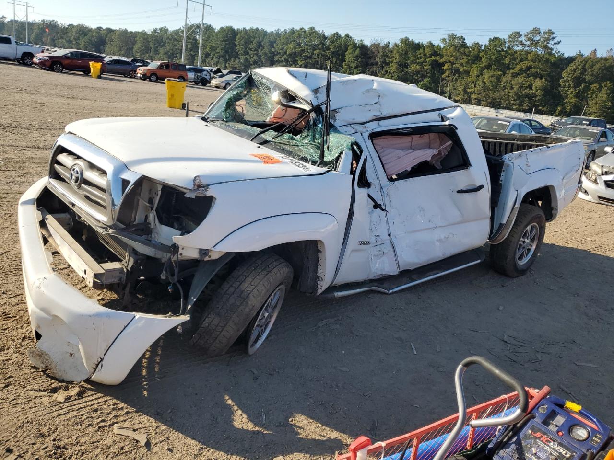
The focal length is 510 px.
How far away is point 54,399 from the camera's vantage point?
305cm

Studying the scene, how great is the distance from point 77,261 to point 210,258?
2.95 feet

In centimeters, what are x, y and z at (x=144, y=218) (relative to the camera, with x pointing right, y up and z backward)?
(-102, 7, -320)

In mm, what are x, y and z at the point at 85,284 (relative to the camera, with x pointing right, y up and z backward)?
(-1864, -461, -4266)

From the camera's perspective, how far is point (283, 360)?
3809mm

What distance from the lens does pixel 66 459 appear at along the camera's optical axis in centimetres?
263

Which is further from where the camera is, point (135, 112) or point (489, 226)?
point (135, 112)

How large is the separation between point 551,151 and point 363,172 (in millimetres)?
3144

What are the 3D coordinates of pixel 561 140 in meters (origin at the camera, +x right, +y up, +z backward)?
(3.73, 1.32, -7.44)

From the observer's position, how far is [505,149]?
7312 millimetres

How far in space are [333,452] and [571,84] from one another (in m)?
58.0

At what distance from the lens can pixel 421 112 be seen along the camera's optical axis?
4879 mm

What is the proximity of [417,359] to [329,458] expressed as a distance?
1.42 m

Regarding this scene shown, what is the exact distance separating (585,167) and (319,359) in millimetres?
11966

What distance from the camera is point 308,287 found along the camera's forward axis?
3.92 m

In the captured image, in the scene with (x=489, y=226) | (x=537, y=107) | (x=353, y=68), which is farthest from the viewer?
(x=353, y=68)

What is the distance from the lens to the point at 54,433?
2.79m

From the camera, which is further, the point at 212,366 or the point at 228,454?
the point at 212,366

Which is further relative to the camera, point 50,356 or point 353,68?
point 353,68

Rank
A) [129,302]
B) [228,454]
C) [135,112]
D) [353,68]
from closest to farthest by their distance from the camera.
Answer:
[228,454], [129,302], [135,112], [353,68]

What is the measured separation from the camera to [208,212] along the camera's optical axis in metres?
3.07

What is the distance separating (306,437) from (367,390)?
69 cm

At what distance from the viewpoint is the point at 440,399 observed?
3.63 m
